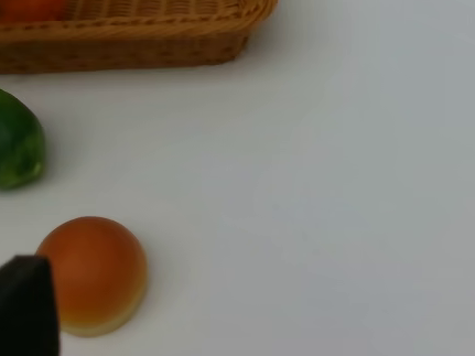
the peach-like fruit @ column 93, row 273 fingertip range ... 28cm
